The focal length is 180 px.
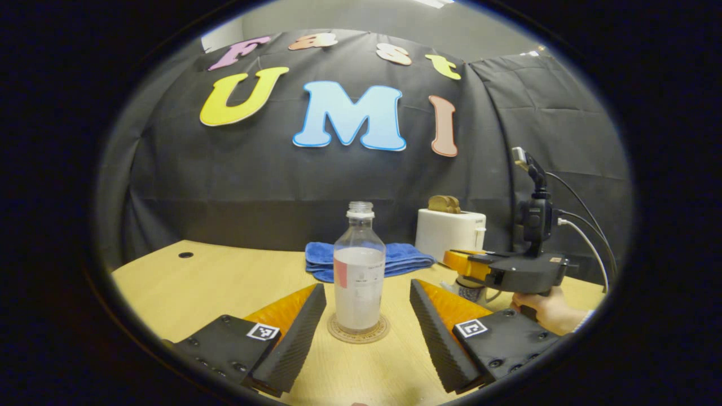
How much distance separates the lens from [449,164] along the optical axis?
619mm

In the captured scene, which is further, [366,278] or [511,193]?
[511,193]

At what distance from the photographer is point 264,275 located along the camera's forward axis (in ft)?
1.284

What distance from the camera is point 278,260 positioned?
1.612 feet

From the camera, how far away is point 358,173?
0.558 m

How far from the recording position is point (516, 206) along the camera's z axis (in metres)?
0.529

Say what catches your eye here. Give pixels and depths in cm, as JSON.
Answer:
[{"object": "teapot", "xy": [470, 292], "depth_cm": 22.6}, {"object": "wooden table", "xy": [225, 282], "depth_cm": 31.3}, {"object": "round coaster", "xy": [379, 334], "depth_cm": 20.9}]

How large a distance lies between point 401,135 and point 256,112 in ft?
1.751

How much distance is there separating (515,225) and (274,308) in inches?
31.97

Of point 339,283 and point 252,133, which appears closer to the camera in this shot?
point 339,283

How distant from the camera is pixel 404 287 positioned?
371mm

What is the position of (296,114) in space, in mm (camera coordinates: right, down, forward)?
(-219, -359, 506)

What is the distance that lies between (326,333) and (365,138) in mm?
593

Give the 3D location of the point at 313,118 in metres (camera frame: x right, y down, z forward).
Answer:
(-0.157, -0.335, 0.518)

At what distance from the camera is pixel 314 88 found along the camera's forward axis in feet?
1.670

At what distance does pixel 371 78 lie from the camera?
547mm

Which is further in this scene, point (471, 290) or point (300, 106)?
point (300, 106)

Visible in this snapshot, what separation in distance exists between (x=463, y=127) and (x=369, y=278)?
0.792 metres
